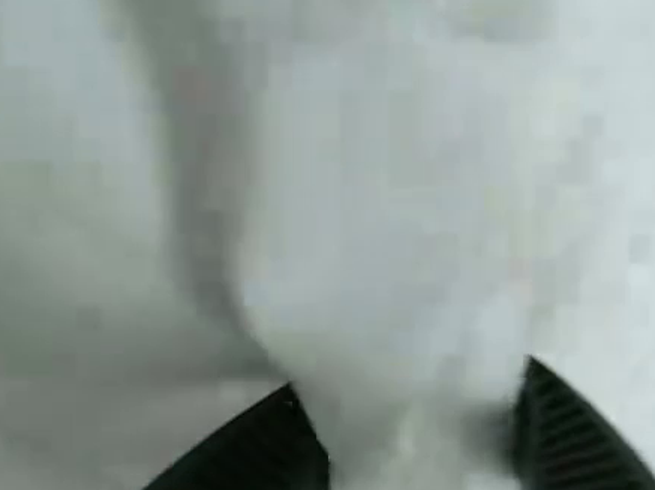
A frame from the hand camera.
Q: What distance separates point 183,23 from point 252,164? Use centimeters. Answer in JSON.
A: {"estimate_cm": 2.4}
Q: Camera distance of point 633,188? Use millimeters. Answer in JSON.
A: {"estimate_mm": 113}
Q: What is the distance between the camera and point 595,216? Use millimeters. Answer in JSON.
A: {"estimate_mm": 115}
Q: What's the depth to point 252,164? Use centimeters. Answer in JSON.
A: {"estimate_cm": 11.5}
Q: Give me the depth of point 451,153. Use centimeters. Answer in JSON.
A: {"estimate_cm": 11.4}
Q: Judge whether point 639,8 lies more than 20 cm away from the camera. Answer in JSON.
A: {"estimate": false}
